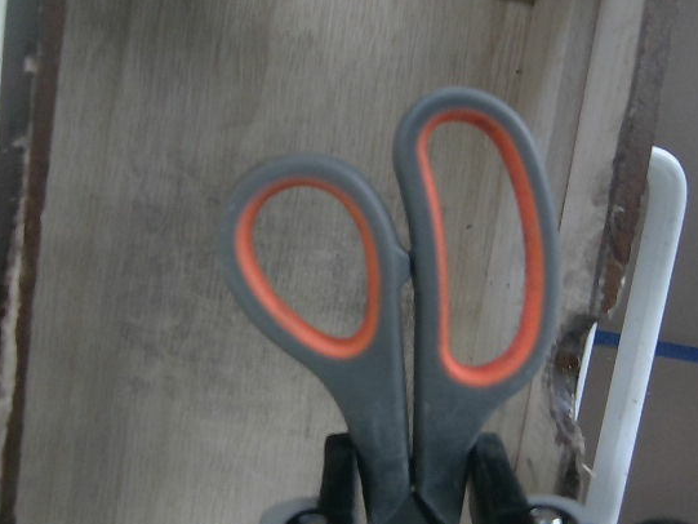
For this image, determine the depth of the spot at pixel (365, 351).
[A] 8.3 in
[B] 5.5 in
B
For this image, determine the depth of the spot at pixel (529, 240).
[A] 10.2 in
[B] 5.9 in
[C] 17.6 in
B
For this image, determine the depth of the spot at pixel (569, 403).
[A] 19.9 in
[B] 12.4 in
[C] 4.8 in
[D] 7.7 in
D
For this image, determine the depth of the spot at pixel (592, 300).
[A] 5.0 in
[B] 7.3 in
B
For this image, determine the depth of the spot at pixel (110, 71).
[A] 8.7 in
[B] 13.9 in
A
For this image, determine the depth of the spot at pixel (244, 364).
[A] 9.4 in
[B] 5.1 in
A
